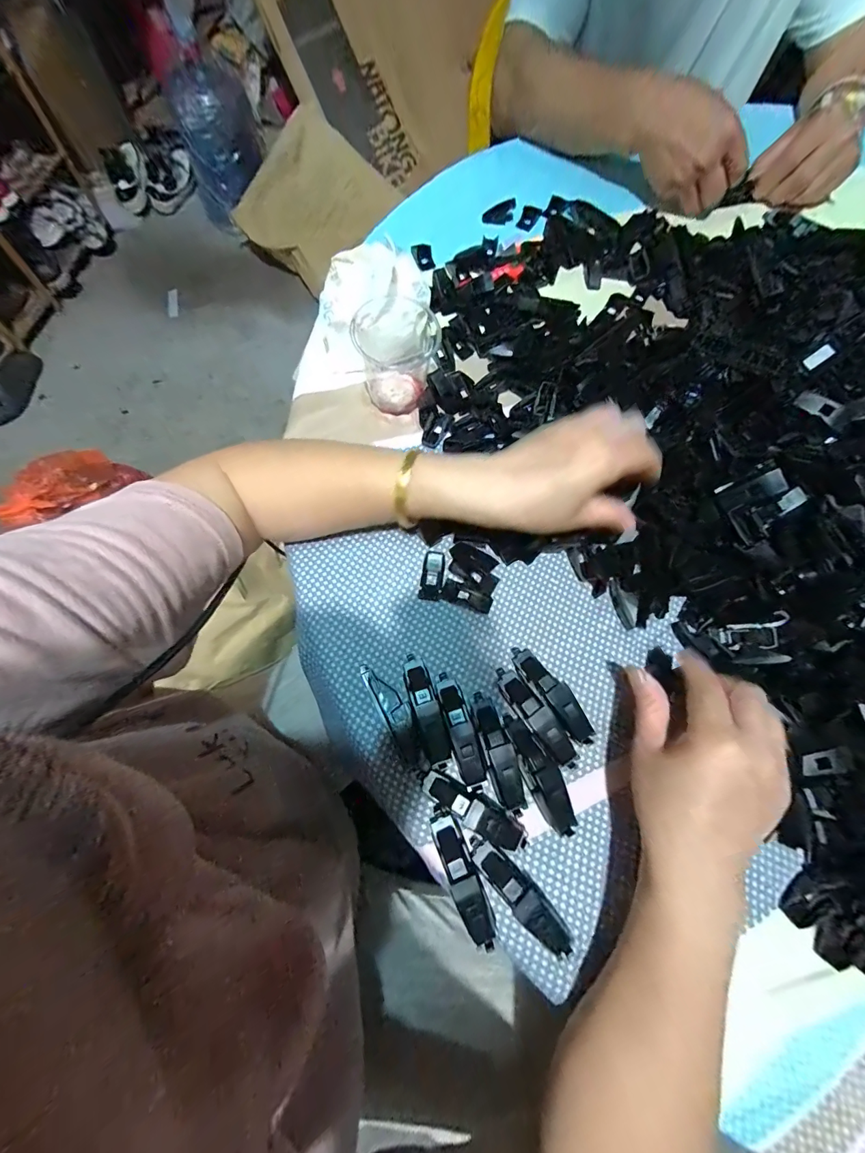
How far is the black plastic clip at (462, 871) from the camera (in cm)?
26.1
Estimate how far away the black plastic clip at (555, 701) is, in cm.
30.9
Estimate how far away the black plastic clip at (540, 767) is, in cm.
28.8
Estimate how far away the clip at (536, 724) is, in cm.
30.1
